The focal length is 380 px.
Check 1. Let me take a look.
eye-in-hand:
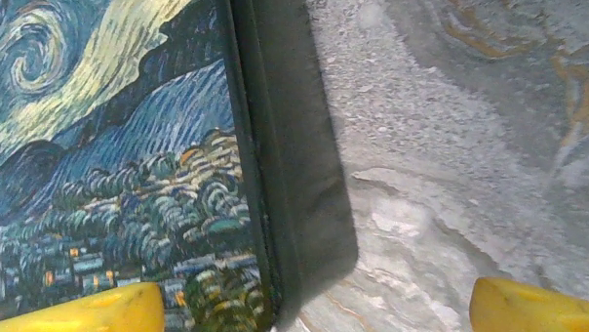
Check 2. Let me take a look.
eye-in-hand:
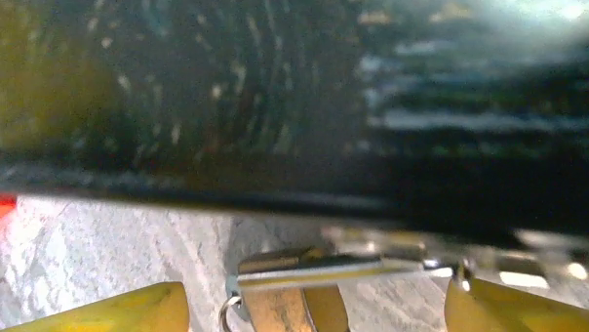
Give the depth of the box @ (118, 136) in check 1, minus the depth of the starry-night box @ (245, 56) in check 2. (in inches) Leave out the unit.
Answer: 3.1
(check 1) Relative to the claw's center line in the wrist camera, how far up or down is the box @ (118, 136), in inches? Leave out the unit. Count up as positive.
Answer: 1.2
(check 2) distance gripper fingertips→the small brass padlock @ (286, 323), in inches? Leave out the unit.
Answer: 0.5
